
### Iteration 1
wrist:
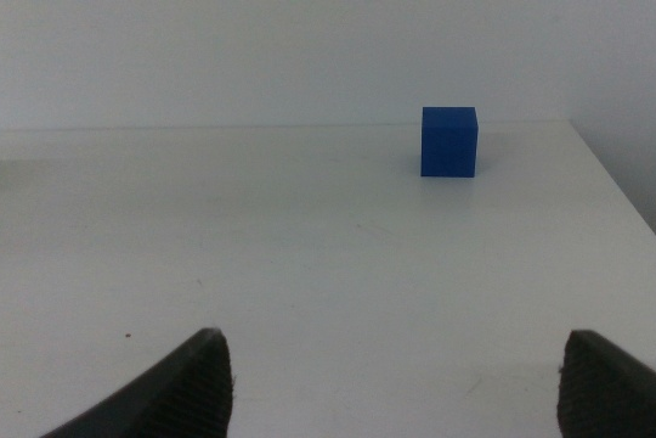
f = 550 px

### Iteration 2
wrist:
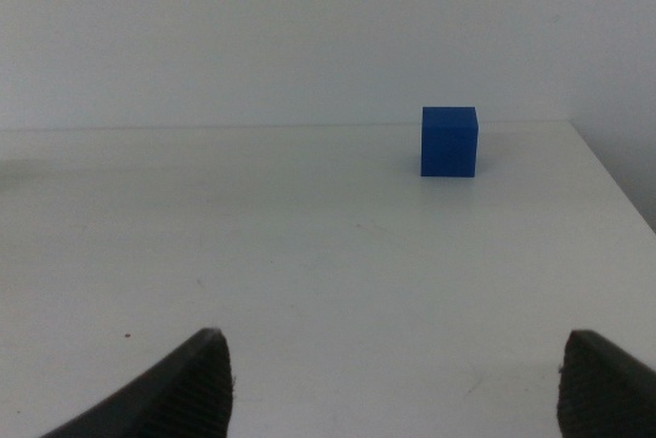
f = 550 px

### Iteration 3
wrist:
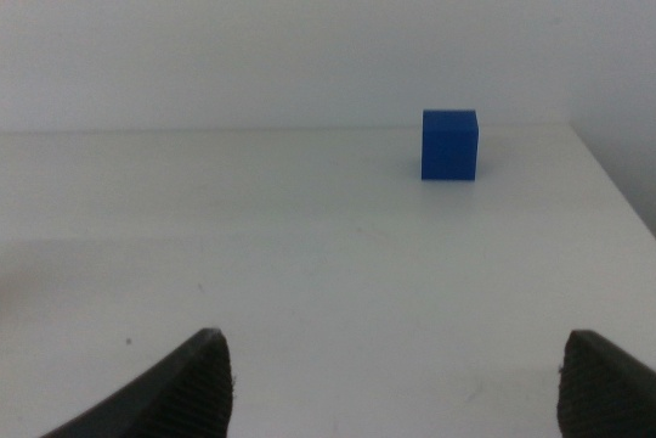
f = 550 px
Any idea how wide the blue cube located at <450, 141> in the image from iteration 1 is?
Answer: 1.9 inches.
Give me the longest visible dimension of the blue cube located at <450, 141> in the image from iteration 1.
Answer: 2.7 inches.
